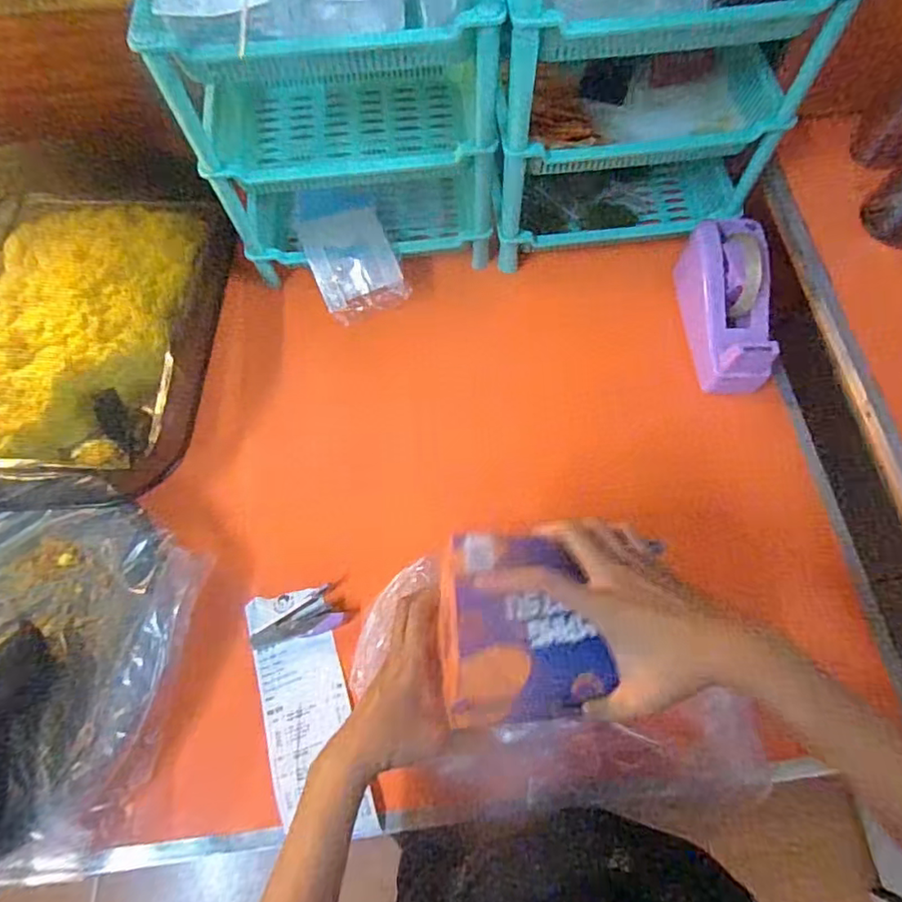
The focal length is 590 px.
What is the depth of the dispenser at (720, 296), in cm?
68.6
